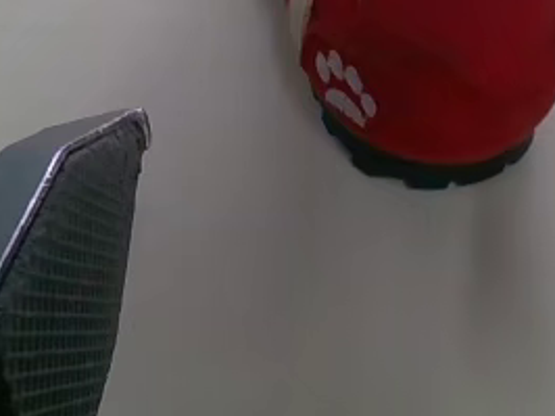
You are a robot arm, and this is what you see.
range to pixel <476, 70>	5.6 inches
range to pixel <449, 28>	5.4 inches
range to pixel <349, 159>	7.1 inches
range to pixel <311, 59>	6.5 inches
